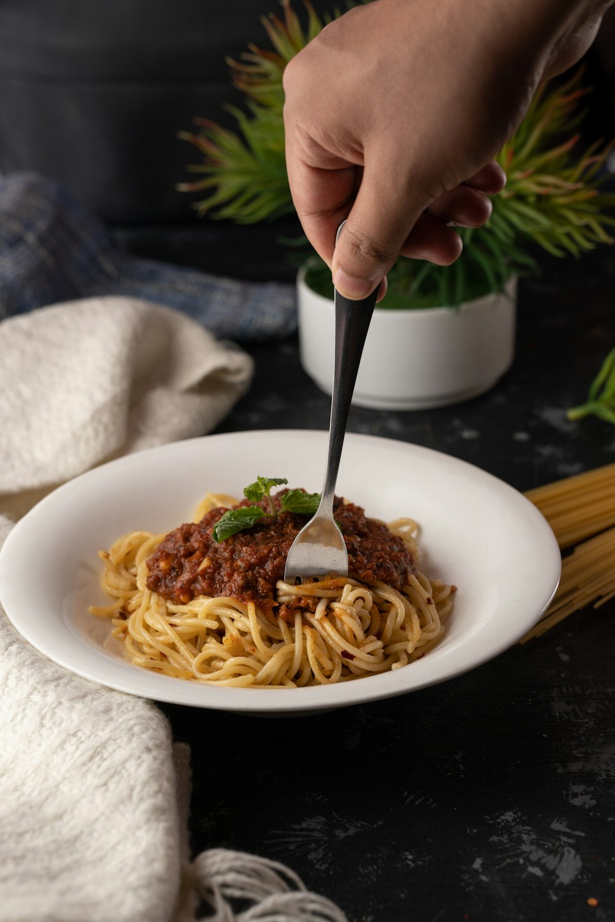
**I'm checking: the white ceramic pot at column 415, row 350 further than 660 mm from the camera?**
Yes

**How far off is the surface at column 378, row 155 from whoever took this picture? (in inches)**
Around 21.0 in.

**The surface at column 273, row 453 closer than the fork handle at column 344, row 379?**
No

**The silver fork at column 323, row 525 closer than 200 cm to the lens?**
Yes

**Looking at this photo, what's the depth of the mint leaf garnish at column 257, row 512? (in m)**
Maybe 0.670 m.

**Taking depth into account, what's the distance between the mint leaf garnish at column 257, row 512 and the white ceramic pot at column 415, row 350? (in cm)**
It comes to 25.4 cm.

